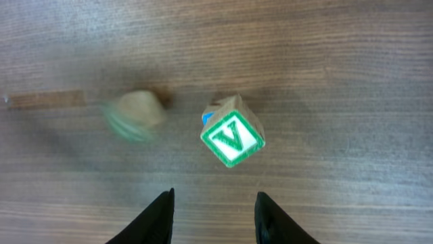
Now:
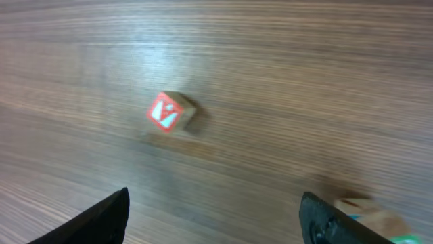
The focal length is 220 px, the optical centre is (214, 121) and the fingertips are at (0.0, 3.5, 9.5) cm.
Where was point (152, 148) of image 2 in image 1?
[23, 112]
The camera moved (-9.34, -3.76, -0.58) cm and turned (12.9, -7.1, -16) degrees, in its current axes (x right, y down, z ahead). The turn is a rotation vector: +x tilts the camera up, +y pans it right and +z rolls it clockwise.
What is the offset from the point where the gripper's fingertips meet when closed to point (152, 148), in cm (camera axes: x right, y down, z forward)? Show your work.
Same point in image 1: (23, 112)
Lens distortion: small
Without the rotation = (23, 112) rotated by (-12.9, 7.1, 16) degrees = (70, 116)
Shift in x = 70 − 152 = -82 px
Pixels from centre = 70 − 214 = -144 px
Depth = (focal length × move right − pixels from centre × move ahead) ÷ shift = (220 × (-9.34) − (-144) × (-0.58)) ÷ (-82) = (-2054.8 − 83.52) ÷ (-82) = -2138.32 ÷ (-82) = 26.1 cm
Right of the camera = (x − centre x) × depth ÷ focal length = (152 − 214) × 26.1 ÷ 220 = -7.4 cm
Down from the camera = (y − centre y) × depth ÷ focal length = (148 − 121) × 26.1 ÷ 220 = 3.2 cm
From the fingertips = (right, down, depth) − fingertips = (-7.4, 3.2, 26.1) − (0.0, 3.5, 9.5) = (-7.4, -0.3, 16.6) cm
If I closed now, would that point be between the fingertips? no
